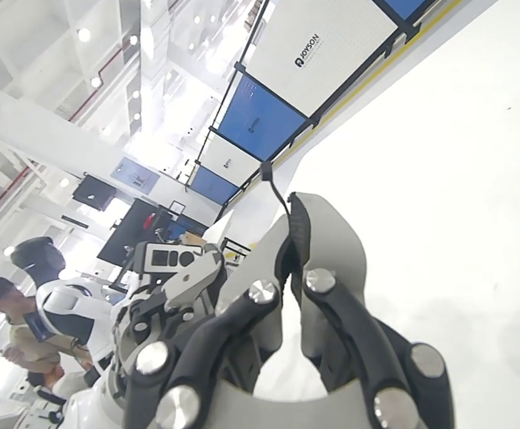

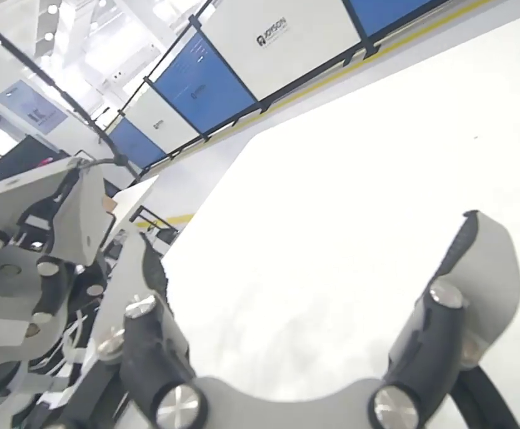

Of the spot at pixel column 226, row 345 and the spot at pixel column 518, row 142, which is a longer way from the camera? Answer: The spot at pixel column 226, row 345
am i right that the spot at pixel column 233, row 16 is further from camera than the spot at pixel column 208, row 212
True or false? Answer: True
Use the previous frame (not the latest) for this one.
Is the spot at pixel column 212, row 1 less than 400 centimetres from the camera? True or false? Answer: False
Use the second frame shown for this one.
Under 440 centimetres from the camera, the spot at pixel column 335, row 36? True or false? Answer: True
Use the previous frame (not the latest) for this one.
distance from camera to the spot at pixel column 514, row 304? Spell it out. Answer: Sixteen centimetres
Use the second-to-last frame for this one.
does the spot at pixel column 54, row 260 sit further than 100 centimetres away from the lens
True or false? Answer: True
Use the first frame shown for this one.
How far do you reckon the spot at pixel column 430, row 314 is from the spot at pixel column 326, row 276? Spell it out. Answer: Nineteen centimetres
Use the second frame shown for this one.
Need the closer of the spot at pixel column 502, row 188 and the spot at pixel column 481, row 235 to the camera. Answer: The spot at pixel column 481, row 235
